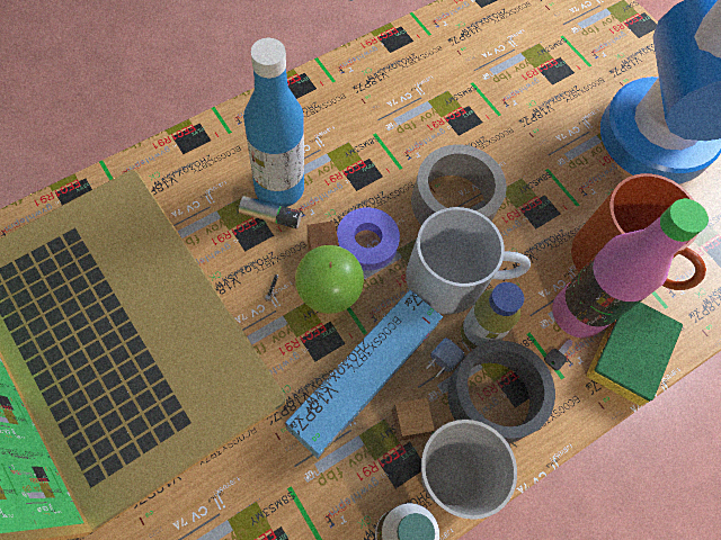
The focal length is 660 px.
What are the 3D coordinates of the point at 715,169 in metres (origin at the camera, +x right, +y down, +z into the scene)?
(0.437, -0.124, 0.834)

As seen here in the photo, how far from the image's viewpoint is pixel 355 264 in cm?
68.6

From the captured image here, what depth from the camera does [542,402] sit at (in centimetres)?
65.7

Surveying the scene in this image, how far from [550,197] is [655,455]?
77.4 centimetres

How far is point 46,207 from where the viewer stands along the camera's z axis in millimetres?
749

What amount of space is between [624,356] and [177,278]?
1.582 feet

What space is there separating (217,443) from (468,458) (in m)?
0.251

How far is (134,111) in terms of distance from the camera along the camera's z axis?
1.552 meters

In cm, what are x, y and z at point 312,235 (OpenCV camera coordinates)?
(-5.3, -3.8, 72.5)

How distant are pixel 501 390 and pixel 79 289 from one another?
466 mm

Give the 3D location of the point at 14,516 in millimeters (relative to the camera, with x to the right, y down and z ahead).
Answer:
(-271, 193, 502)

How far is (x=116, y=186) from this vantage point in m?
0.753

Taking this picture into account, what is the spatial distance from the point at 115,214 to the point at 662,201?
603mm

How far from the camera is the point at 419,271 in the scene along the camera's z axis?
2.238 ft

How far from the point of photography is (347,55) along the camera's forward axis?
0.865 meters

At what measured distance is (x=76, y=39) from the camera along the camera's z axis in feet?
5.329

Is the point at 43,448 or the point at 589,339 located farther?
the point at 589,339

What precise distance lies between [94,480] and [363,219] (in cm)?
39.0

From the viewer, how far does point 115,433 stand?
2.113 feet
